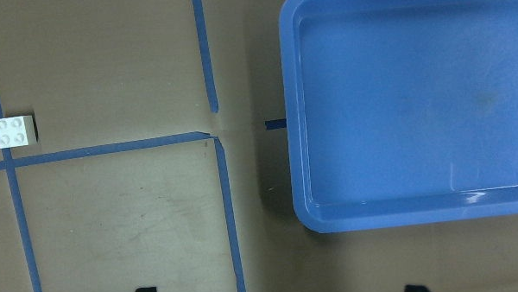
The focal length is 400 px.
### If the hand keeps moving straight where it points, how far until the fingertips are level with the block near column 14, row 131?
11.7 inches

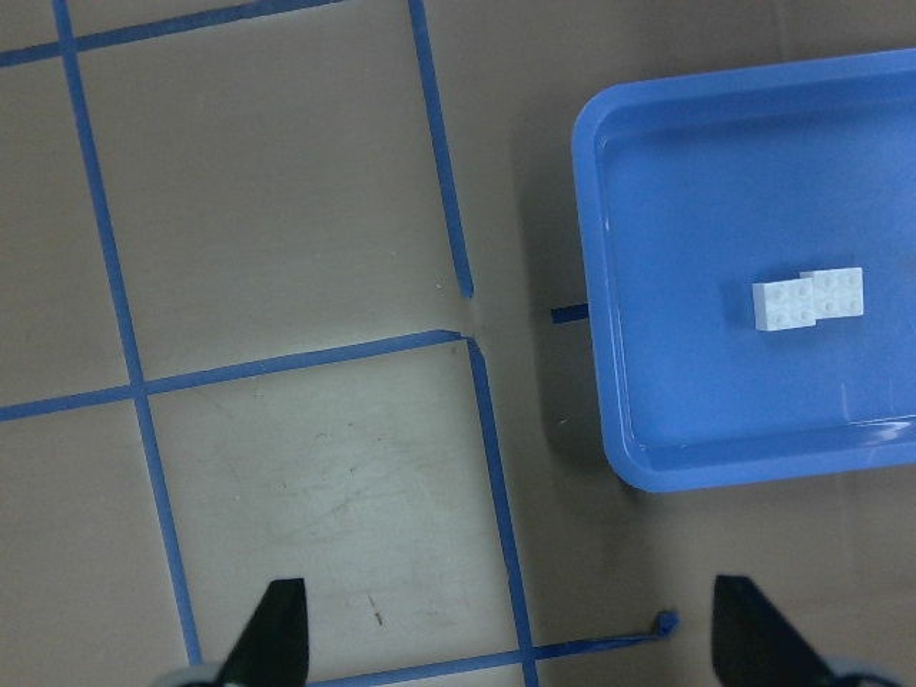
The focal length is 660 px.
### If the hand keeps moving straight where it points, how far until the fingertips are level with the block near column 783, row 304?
11.3 inches

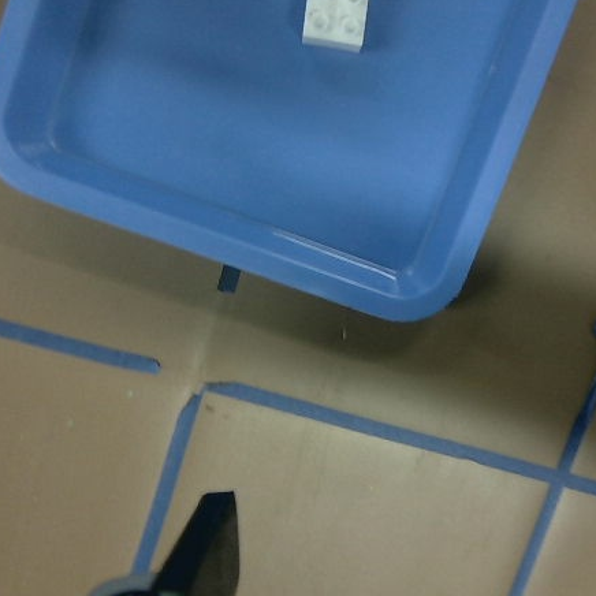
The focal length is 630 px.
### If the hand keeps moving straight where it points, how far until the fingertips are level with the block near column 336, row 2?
8.0 inches

